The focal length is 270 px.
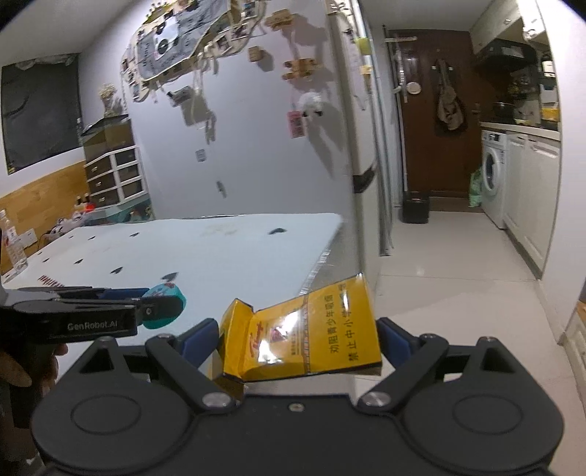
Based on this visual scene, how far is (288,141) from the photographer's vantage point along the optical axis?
39.05 inches

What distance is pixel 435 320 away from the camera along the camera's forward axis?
121.3 centimetres

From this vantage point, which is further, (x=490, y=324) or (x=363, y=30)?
(x=363, y=30)

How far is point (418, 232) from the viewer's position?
83.53 inches

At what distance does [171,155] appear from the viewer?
121.9 cm

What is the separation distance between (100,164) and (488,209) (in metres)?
3.09

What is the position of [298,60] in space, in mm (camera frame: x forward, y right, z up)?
(805, -2, 696)

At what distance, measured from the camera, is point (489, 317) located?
1118 millimetres

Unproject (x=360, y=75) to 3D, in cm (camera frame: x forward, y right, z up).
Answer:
(101.9, 27.8, 80.6)

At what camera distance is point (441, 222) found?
2230 mm

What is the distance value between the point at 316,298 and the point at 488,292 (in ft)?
5.23

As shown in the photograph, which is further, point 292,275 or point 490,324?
point 490,324

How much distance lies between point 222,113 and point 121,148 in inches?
26.27

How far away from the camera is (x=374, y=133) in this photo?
53.40 inches

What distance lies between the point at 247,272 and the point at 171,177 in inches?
46.87

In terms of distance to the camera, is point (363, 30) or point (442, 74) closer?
point (363, 30)

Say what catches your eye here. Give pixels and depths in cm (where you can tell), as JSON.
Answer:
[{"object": "table", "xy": [220, 249], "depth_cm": 43.6}, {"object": "cap", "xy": [166, 322], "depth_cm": 19.8}, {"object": "small bin", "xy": [415, 206], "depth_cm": 223.8}, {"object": "crumpled yellow cigarette pack", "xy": [303, 332], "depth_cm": 13.0}, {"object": "clear bottle", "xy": [13, 245]}]

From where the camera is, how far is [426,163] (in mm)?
2628
